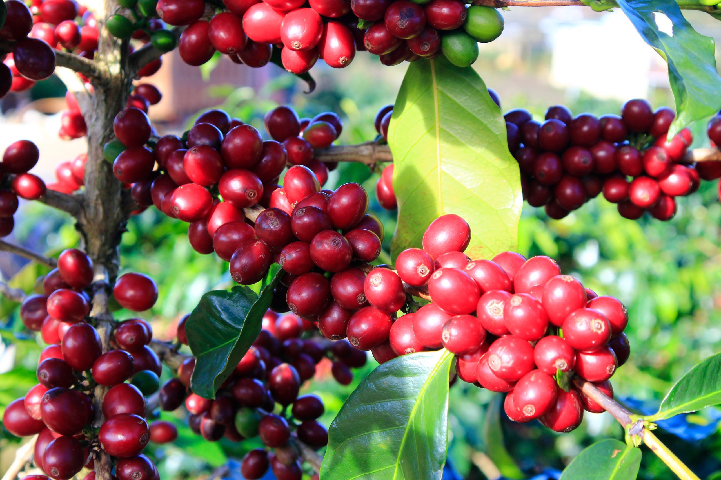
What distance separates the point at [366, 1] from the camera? 27.1cm
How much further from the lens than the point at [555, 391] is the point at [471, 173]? 8.1cm
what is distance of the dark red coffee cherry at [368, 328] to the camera 25.8cm
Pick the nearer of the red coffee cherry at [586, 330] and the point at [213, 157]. The red coffee cherry at [586, 330]
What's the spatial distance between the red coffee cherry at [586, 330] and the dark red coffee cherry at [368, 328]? 6.8cm
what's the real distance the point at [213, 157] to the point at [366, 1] 7.8cm
